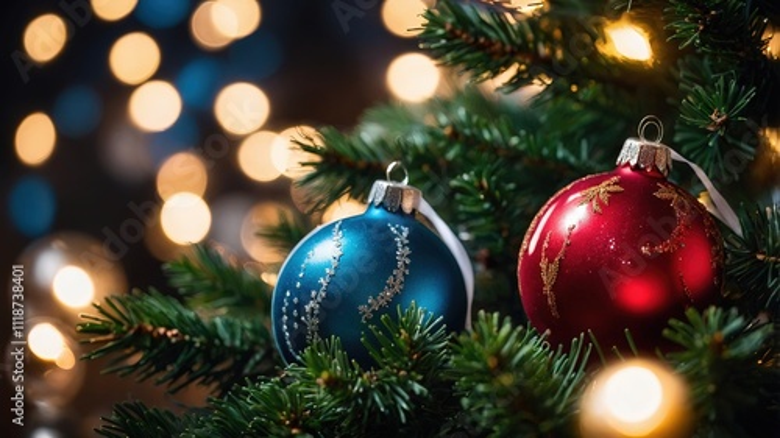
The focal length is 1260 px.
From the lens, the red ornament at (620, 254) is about forty-one centimetres away.
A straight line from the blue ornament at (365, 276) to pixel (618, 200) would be nine centimetres long.
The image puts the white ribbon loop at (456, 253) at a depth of forty-eight centimetres.
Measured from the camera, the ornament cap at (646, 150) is forty-three centimetres away.
